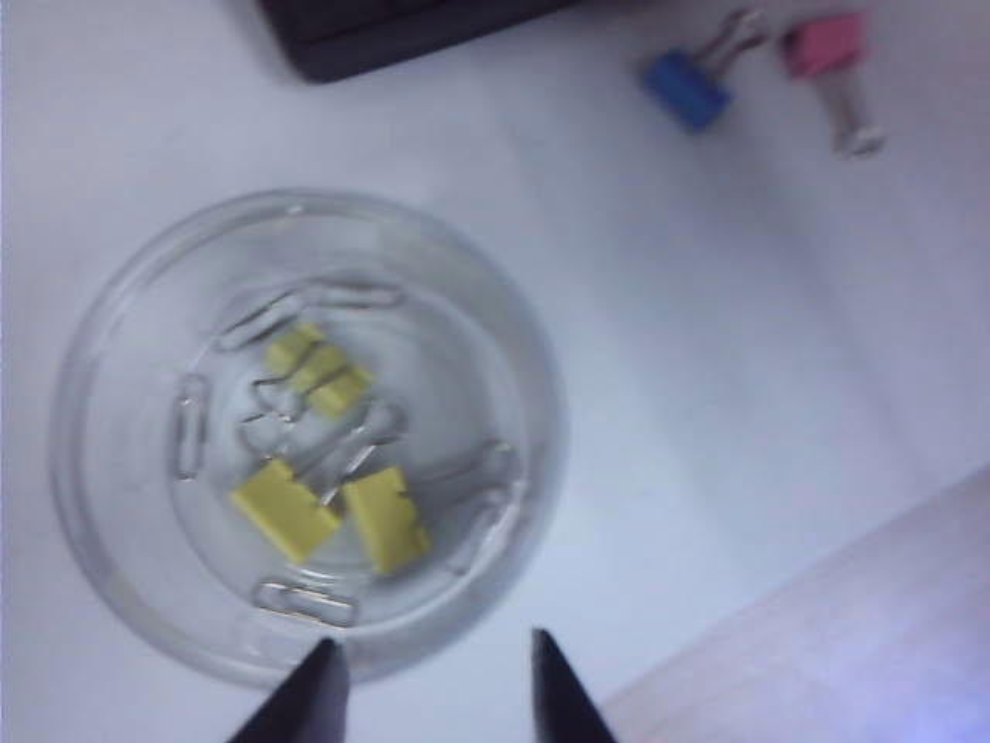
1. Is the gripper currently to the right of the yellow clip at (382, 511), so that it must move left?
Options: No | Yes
Yes
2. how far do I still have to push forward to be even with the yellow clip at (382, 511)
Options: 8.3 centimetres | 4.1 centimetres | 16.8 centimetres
8.3 centimetres
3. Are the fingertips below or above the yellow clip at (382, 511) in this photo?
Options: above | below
below
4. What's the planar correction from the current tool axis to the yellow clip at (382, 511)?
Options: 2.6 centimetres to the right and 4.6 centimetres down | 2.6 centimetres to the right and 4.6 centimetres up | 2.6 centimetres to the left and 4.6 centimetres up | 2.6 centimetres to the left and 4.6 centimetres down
2.6 centimetres to the left and 4.6 centimetres down
